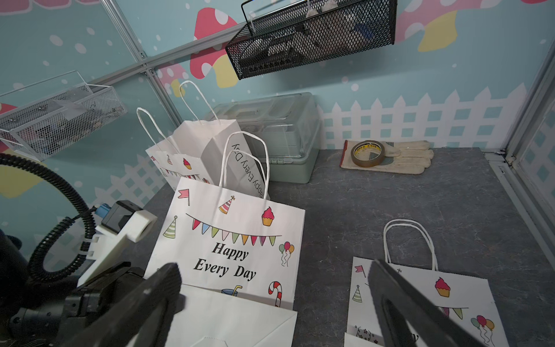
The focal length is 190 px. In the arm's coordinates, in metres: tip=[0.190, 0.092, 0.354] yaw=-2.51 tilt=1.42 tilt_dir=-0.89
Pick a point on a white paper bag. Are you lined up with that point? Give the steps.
White paper bag: at (461, 295)
Going straight down, the gripper lands: below the picture
Gap right in the picture: about 0.232 m
Gap up in the picture: about 0.102 m
Picture right, in the arm's axes = (cos(yaw), sin(yaw)) = (cos(-2.51), sin(-2.51)) = (-0.807, -0.590)
Picture up, in the arm's axes = (-sin(yaw), cos(yaw)) = (0.590, -0.807)
Move = gap right * picture right + gap up * picture up = 0.232 * (-0.807, -0.590) + 0.102 * (0.590, -0.807) = (-0.127, -0.219) m
New position = tip + move = (0.190, 0.092) + (-0.127, -0.219) = (0.063, -0.127) m
Length of the move = sqrt((-0.127)^2 + (-0.219)^2) = 0.253 m
Lined up (within 0.02 m)? 0.253 >= 0.02, so no
